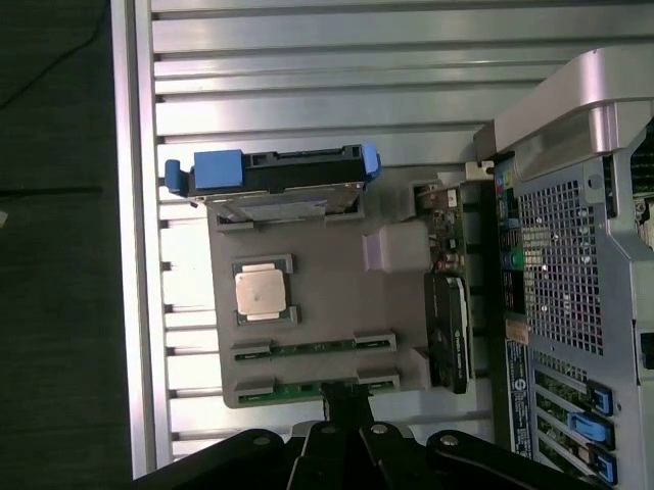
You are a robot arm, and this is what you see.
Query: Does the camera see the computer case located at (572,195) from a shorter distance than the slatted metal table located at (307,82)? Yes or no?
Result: yes
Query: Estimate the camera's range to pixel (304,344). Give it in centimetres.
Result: 36.7 cm
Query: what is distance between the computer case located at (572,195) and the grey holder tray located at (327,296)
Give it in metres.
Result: 0.210 m
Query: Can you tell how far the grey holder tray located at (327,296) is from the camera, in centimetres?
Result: 37.2 cm
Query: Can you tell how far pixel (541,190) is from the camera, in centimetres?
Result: 29.8 cm
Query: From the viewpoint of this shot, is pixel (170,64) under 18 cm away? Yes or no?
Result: no
